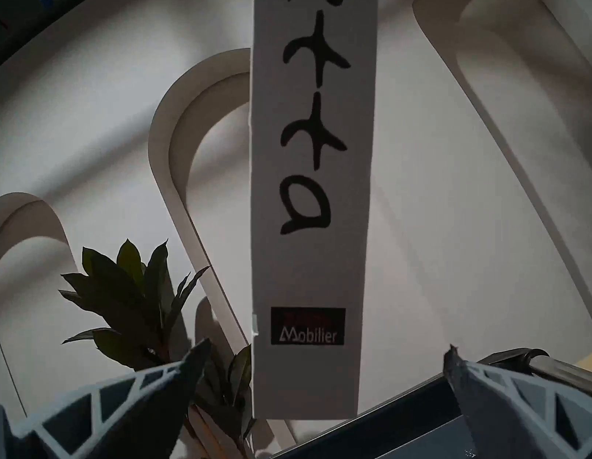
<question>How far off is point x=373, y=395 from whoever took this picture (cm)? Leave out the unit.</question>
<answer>141.4</answer>
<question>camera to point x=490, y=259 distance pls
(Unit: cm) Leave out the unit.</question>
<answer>125.8</answer>
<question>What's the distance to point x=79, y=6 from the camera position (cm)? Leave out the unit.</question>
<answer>179.5</answer>
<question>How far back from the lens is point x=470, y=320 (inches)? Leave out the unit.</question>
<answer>48.6</answer>
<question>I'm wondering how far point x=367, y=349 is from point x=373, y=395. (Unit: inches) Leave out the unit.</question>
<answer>7.8</answer>
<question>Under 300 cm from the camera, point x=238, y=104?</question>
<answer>yes</answer>
